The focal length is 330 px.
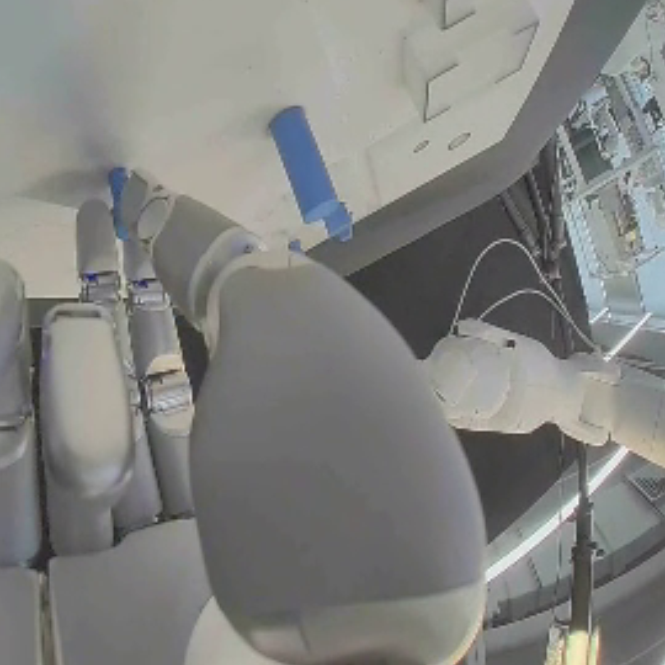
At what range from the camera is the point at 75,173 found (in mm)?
101

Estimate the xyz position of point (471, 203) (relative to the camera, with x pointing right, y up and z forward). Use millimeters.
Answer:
(294, 202, 657)

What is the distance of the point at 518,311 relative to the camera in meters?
0.77

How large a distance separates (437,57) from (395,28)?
0.070ft

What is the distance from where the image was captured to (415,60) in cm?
13.8

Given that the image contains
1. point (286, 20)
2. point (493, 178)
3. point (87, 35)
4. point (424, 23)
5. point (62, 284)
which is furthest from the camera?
point (493, 178)

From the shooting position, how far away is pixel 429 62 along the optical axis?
0.441 feet

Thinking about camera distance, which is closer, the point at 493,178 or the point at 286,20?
the point at 286,20

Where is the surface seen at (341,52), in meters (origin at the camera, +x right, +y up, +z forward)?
(0.010, 0.094, 0.126)

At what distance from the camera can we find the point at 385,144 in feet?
0.73

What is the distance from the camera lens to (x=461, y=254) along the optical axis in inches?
30.33

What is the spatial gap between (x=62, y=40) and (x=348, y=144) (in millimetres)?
171

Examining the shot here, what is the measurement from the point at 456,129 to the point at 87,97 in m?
0.26

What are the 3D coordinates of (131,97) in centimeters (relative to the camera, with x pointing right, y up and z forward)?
(-6.5, 6.8, 8.9)

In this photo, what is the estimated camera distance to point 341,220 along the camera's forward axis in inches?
10.68

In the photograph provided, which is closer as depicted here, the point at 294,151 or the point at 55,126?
the point at 55,126

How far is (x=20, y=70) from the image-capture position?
0.05 meters

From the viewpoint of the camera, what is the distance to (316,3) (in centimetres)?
9.7

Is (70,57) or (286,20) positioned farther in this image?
(286,20)

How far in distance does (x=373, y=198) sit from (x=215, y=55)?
24.2 cm

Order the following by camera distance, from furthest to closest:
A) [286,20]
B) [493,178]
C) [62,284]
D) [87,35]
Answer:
[493,178] → [62,284] → [286,20] → [87,35]

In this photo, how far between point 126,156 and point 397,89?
14.6cm

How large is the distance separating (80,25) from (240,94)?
0.07m
